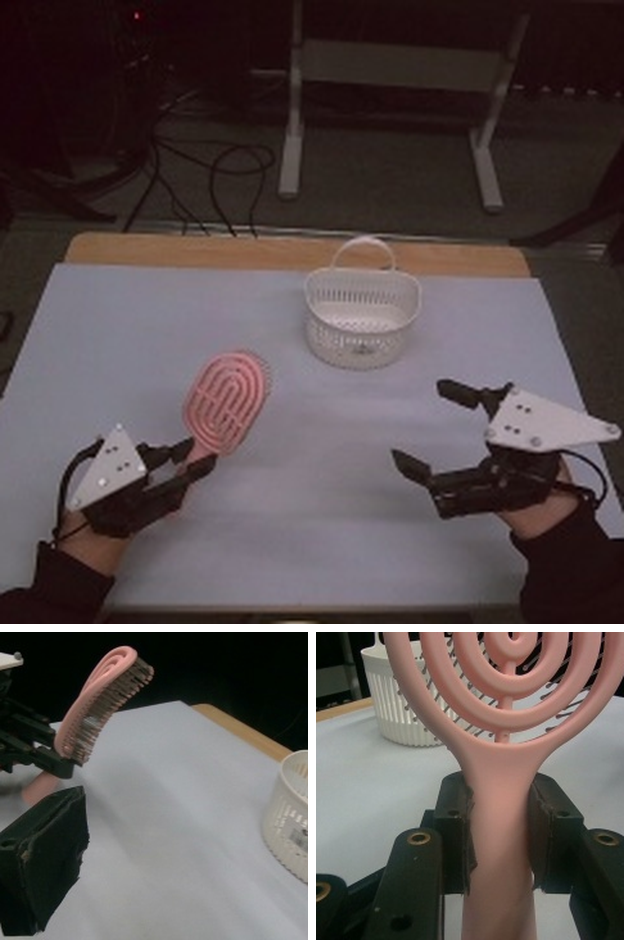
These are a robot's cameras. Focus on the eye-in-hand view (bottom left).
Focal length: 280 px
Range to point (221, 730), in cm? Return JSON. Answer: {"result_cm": 59.8}
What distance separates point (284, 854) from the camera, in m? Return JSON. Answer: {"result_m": 0.313}
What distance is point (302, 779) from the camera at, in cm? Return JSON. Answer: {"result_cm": 35.9}
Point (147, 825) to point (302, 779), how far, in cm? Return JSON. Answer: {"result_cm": 21.7}
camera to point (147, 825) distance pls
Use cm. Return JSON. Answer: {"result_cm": 36.9}
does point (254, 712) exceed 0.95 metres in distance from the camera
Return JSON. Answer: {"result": true}
